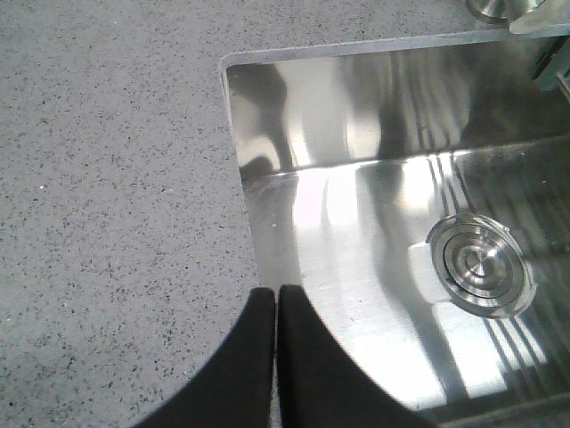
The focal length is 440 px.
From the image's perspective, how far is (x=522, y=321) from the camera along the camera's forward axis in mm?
509

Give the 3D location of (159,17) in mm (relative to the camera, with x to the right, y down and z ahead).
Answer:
(-109, -168, 418)

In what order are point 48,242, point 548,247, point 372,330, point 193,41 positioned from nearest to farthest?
point 48,242
point 193,41
point 372,330
point 548,247

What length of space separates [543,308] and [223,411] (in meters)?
0.564

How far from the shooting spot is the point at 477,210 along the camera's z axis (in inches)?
22.59

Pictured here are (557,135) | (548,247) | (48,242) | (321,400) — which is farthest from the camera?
(557,135)

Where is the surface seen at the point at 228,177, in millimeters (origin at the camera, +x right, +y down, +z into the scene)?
(-36, -13, 337)

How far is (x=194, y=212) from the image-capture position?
1.053ft

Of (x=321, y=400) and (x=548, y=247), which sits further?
(x=548, y=247)

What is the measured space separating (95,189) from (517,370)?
46.9 centimetres

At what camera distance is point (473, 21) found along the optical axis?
449 millimetres

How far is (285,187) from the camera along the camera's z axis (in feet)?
1.843

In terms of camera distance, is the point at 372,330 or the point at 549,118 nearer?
the point at 372,330

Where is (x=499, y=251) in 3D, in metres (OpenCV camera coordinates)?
(0.279, 0.069, 0.549)

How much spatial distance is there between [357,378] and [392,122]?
489 millimetres

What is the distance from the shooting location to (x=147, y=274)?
0.295 m

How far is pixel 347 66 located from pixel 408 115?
12.7 cm

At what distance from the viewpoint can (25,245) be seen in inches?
11.74

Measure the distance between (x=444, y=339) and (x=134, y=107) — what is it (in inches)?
15.94

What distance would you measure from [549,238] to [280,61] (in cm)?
41.4

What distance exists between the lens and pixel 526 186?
0.596 m

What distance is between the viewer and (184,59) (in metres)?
0.395

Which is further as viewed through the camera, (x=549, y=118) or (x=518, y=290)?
(x=549, y=118)
